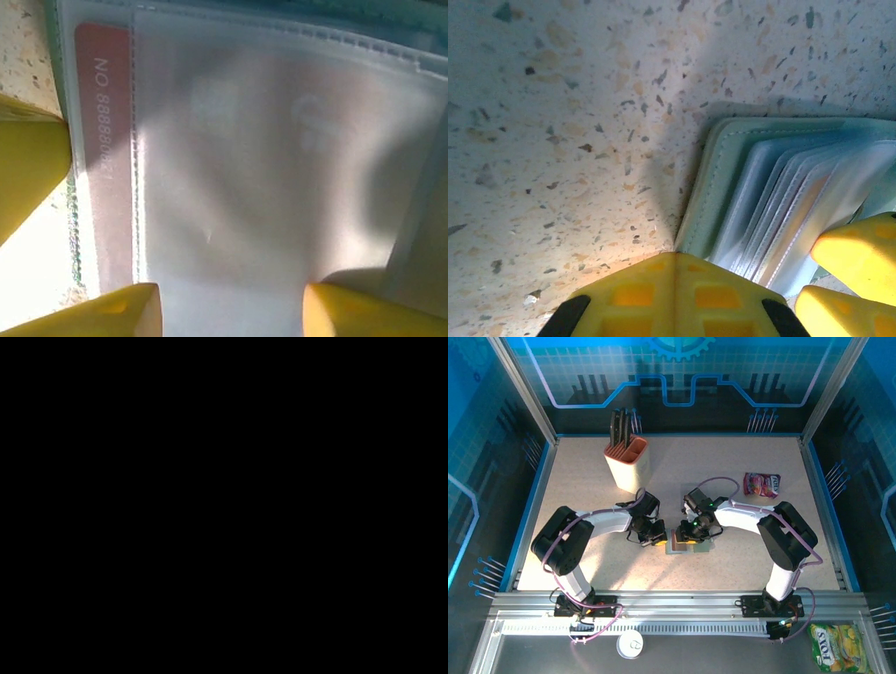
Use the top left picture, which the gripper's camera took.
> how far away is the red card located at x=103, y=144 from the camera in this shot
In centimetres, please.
Around 9.7cm.
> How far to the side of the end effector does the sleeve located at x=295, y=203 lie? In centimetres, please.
Right: 1.1cm.
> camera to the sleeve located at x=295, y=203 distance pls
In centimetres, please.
Around 8.2cm.
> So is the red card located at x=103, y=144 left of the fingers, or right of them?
Left.
